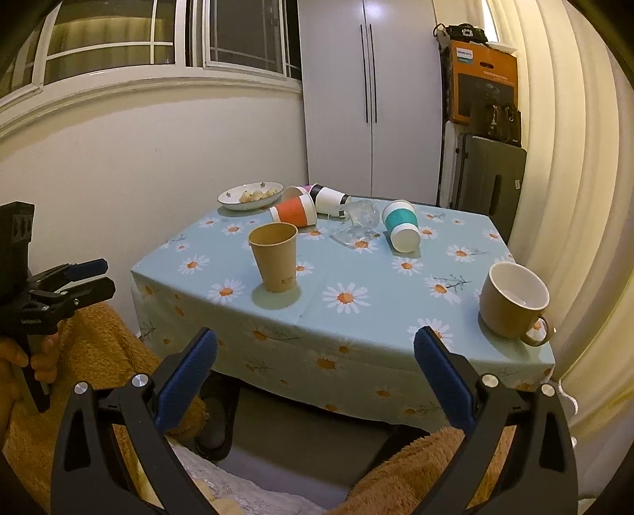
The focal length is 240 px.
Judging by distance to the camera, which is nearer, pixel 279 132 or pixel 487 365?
pixel 487 365

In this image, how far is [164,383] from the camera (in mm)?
65

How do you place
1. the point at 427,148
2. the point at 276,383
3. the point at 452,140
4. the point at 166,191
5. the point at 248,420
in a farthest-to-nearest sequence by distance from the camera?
the point at 427,148 > the point at 452,140 > the point at 166,191 > the point at 248,420 > the point at 276,383

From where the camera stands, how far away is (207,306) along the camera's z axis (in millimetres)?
363

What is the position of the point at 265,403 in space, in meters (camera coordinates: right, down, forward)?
(-0.140, 0.399, 0.601)

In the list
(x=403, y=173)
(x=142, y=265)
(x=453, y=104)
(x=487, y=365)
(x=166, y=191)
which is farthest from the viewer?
(x=403, y=173)

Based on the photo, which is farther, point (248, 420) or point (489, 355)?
point (248, 420)

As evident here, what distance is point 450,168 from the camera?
1328mm

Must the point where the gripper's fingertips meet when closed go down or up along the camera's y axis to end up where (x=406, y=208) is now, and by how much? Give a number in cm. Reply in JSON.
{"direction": "up", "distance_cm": 14.4}

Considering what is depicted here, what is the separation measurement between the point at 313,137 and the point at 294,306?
1.70 metres

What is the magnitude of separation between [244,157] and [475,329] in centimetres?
125.8

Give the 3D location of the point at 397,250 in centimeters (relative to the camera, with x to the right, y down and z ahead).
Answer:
(15.5, -2.4, 43.8)

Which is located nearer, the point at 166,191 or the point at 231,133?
the point at 166,191

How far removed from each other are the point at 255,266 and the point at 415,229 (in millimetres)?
293

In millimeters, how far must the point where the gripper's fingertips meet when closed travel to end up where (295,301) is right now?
219

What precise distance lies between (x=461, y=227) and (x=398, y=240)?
23.8 cm

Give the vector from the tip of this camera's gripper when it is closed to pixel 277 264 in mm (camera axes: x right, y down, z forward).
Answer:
(-52, -35, 202)

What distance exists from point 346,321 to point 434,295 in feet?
0.47

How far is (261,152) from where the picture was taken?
1294 mm

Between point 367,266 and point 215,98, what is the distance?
1024 millimetres

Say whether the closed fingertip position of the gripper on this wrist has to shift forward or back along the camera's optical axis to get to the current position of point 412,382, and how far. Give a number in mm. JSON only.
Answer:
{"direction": "forward", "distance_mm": 149}

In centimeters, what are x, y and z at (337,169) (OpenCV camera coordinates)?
(17.7, -71.8, 177.3)

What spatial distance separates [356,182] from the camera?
1.78 metres

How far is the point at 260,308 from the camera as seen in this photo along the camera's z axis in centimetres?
33.7

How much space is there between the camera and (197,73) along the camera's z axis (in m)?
0.68

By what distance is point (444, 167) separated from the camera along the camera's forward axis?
142.8cm

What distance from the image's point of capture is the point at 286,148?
5.074 ft
